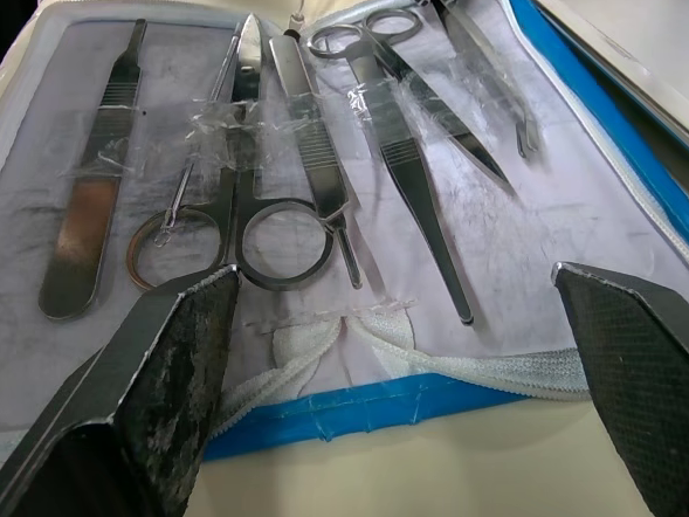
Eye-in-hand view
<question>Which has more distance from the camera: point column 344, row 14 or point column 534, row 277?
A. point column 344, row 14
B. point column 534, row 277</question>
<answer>A.</answer>
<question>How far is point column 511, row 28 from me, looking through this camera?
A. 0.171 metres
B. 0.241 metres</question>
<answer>A.</answer>
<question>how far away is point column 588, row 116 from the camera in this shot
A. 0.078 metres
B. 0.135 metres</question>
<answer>B.</answer>
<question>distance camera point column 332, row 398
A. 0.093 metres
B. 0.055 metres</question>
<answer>A.</answer>
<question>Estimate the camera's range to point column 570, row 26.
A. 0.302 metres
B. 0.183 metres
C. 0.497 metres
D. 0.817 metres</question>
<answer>B.</answer>
